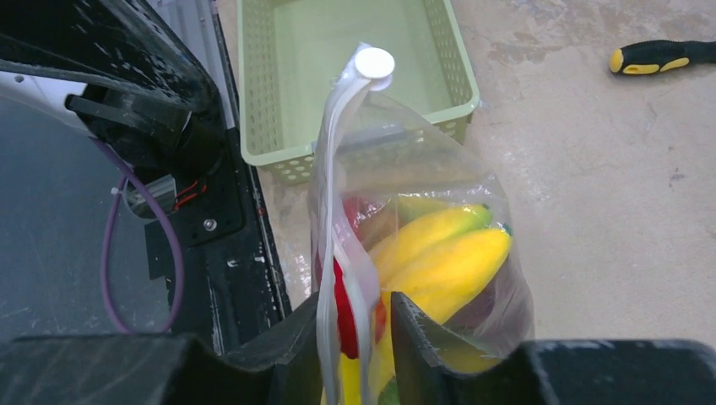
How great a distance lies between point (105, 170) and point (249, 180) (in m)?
0.201

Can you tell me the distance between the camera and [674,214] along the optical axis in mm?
311

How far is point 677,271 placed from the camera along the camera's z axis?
29.6cm

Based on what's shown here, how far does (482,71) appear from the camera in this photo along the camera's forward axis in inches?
15.65

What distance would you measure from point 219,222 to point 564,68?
0.399m

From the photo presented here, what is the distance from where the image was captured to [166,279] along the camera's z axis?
0.385m

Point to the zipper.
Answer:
[330, 169]

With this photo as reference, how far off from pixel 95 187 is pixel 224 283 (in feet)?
0.745

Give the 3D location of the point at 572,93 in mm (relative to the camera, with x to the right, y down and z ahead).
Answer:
(210, -115, 368)

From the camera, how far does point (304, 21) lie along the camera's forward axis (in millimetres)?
478

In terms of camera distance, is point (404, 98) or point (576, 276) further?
point (404, 98)

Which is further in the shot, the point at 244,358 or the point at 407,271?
the point at 407,271

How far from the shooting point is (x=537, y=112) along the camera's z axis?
368 mm

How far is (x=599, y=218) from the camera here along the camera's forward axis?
12.71 inches

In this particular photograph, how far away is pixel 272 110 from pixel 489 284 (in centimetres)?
30.9

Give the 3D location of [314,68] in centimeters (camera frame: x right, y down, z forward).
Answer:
(-6.1, -17.0, 44.8)

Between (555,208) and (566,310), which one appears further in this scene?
(555,208)

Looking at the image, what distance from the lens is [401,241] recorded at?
0.179 m
